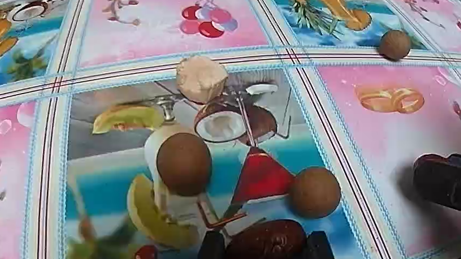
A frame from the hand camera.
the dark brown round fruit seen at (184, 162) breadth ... 2.2 cm
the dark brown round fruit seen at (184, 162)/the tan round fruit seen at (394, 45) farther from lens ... the tan round fruit
